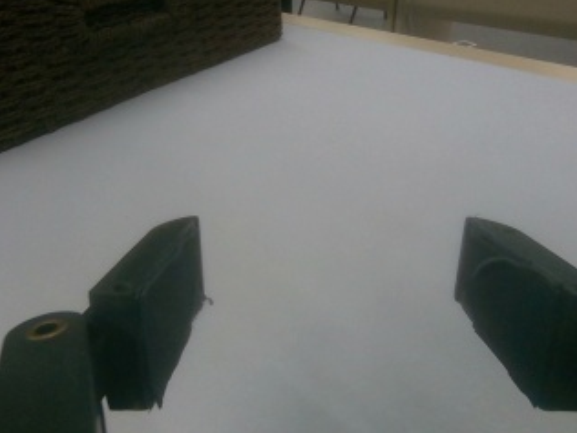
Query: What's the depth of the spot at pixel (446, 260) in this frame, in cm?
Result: 21.1
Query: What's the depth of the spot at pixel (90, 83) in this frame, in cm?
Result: 34.4
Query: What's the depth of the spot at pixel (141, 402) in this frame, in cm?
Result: 7.2
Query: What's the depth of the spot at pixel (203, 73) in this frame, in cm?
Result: 44.9
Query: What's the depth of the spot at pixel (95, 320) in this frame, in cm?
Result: 6.8
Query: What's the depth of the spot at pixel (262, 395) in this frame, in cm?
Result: 17.1
